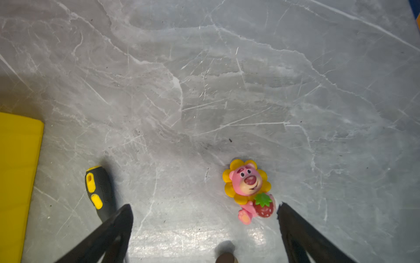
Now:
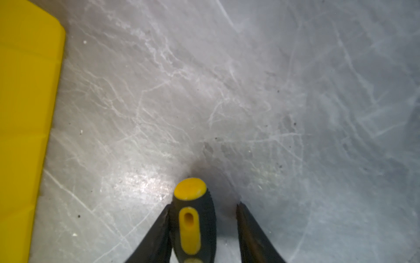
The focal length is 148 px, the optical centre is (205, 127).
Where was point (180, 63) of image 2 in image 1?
[90, 122]
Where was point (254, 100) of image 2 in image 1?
[121, 127]
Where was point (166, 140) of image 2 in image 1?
[88, 155]
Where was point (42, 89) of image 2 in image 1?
[34, 148]
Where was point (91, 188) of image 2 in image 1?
[56, 188]
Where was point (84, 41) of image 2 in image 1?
[52, 125]
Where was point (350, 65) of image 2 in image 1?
[153, 104]
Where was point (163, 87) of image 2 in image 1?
[84, 133]
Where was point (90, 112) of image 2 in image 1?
[54, 152]
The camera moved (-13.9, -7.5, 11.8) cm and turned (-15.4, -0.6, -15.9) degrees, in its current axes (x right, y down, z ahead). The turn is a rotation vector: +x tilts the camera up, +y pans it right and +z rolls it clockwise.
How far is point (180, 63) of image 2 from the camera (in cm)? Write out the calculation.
In image 1: (90, 122)
Lens distortion: small, but non-square pixels can throw off triangulation
Estimated depth ≈ 8.8 cm
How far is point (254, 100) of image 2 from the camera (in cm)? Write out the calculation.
In image 1: (121, 127)
Lens distortion: small
With the camera's turn undone = (121, 127) rotated by (15.4, 0.6, 15.9) degrees = (127, 62)
Shift in x = 127 - 254 = -127 px
Pixels from centre = 127 - 205 = -78 px
Depth = (focal length · move right - pixels from centre · move ahead) / shift = (148 · (-13.9) - (-78) · 11.8) / (-127) = (-2057.2 - (-920.4)) / (-127) = -1136.8 / (-127) = 9.0 cm
